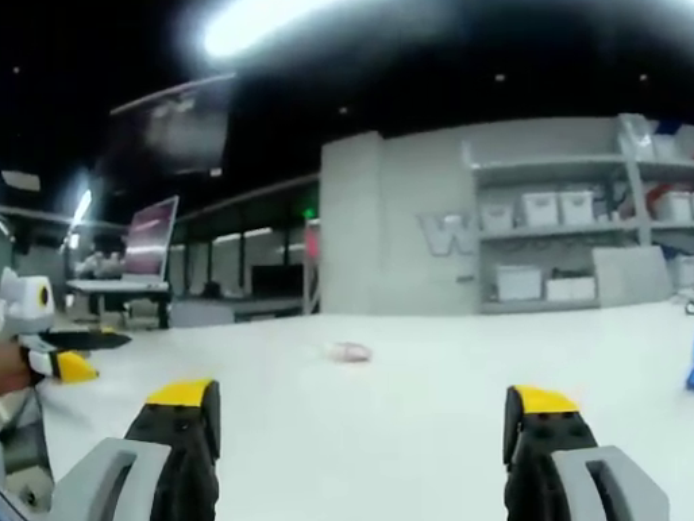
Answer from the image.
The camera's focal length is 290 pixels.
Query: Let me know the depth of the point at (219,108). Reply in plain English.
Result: Roughly 0.71 metres.
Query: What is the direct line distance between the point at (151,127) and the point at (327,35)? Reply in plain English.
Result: Estimated: 2.14 metres.
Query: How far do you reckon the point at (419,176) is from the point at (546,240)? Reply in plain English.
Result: Around 1.54 metres.
